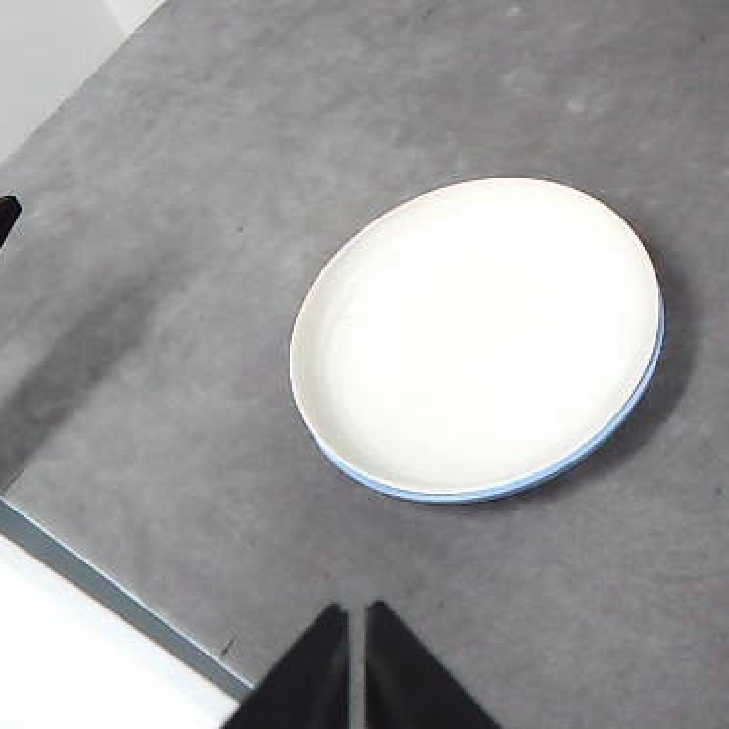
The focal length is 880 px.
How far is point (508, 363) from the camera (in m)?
0.476
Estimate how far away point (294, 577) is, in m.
0.463
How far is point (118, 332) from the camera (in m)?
0.629
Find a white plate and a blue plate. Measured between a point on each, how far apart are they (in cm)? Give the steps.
White plate: pixel (481, 332), depth ≈ 49.4 cm
Blue plate: pixel (573, 461), depth ≈ 41.1 cm
Difference across the image ≈ 7.5 cm
Depth difference = 49.4 − 41.1 = 8.3 cm
Total distance = √(difference across the image² + depth difference²) = √(7.5² + 8.3²) = 11.2 cm
